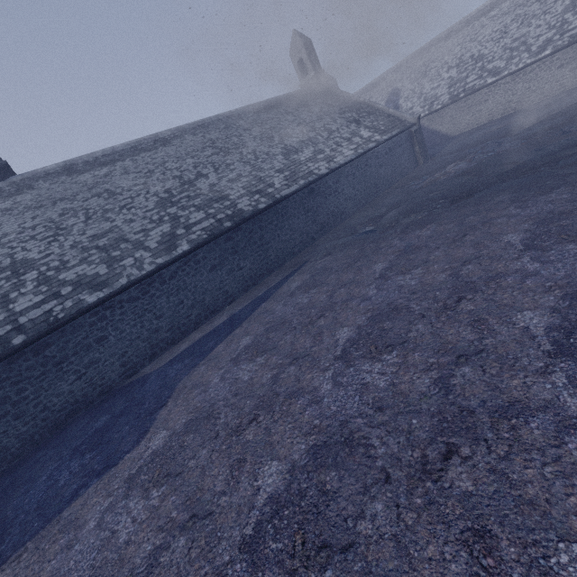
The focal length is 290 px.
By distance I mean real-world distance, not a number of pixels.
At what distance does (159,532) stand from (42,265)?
10182 millimetres

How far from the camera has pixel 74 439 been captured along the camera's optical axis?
8.11 m

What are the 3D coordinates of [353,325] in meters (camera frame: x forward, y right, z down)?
(6.75, 1.53, 0.85)

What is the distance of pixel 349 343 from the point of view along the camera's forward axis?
6.21m

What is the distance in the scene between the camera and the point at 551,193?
317 inches

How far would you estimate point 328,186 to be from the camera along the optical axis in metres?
16.2

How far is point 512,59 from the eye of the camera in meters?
22.9

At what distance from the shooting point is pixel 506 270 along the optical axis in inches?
235

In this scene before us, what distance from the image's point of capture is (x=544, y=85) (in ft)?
72.2

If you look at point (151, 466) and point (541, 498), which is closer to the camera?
point (541, 498)

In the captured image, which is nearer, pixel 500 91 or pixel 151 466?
pixel 151 466

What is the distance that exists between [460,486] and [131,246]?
12.0m

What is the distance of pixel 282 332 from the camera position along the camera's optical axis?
8.07 m

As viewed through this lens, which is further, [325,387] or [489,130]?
[489,130]

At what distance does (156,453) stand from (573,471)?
6492 millimetres

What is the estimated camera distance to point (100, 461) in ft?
21.6

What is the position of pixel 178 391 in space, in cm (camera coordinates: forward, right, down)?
(780, -299, 279)

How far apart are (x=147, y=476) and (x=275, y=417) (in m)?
2.69

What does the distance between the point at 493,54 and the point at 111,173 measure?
1228 inches

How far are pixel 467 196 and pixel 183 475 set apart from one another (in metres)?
12.5

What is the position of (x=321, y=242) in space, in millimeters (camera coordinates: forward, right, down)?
(15008, 1712, -2415)

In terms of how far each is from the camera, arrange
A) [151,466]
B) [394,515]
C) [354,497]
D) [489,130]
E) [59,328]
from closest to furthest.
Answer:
[394,515] < [354,497] < [151,466] < [59,328] < [489,130]

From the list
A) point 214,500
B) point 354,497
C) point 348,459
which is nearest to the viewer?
point 354,497
